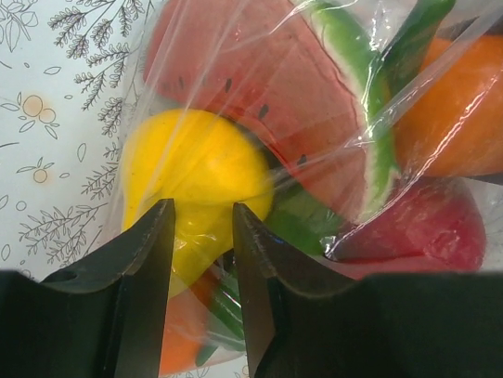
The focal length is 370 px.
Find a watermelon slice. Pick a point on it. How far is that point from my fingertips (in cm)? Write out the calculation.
Where the fingertips would meet: at (202, 209), depth ≈ 14.9 cm
Watermelon slice: at (245, 49), depth ≈ 14.0 cm
Ahead = object depth − fingertip depth = 14.0 − 14.9 = -0.9 cm
Right of the fingertips ≈ 1.6 cm
Down from the fingertips ≈ -6.2 cm
Distance = √(ahead² + right² + down²) = √((-0.9)² + 1.6² + (-6.2)²) = 6.5 cm
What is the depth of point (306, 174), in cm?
12.8
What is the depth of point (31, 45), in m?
0.21
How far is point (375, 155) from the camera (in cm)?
11.0
